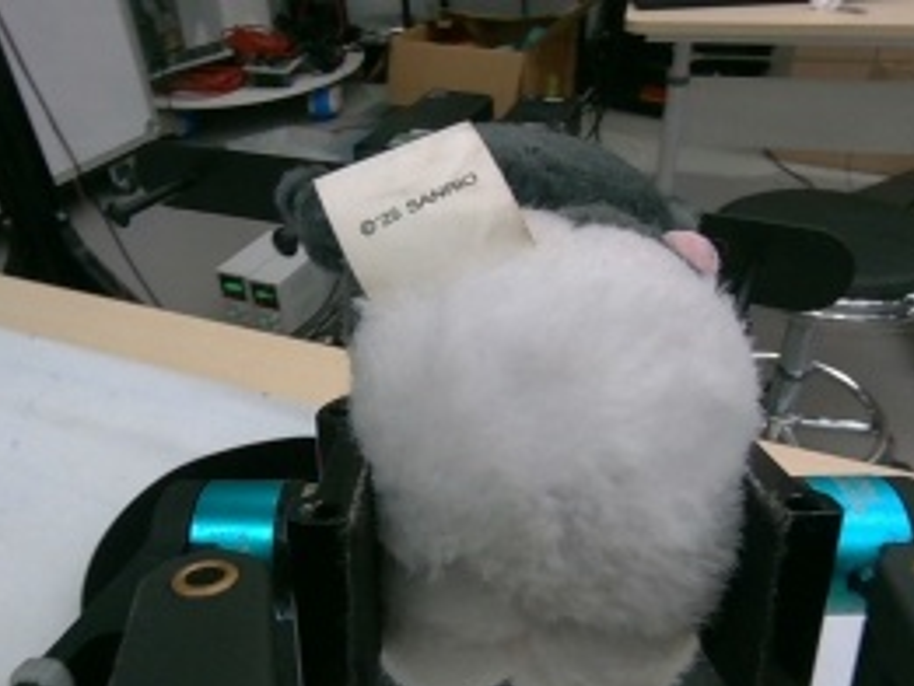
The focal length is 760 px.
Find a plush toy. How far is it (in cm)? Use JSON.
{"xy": [555, 390], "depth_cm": 7.3}
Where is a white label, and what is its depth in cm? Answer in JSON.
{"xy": [418, 204], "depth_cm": 8.5}
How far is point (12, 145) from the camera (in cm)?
127.5
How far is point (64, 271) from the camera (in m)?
1.41
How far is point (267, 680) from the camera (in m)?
0.06
